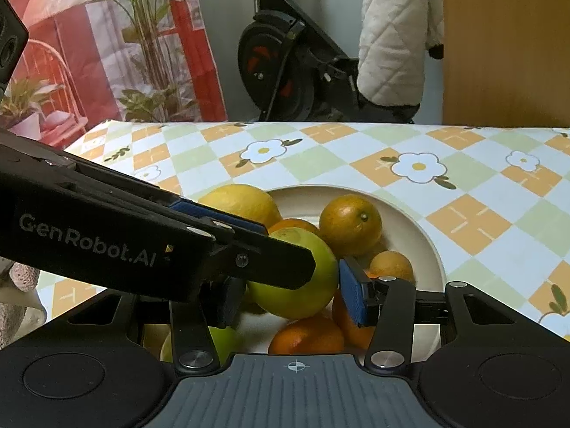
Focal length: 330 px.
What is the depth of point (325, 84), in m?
1.149
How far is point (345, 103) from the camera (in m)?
1.076
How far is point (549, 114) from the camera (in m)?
0.362
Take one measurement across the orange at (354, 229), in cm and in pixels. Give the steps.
True size ≈ 4.2 cm
Edges: (332, 201), (370, 250)
Size in the image = sqrt((370 - 332)^2 + (250 - 201)^2) = 62 px
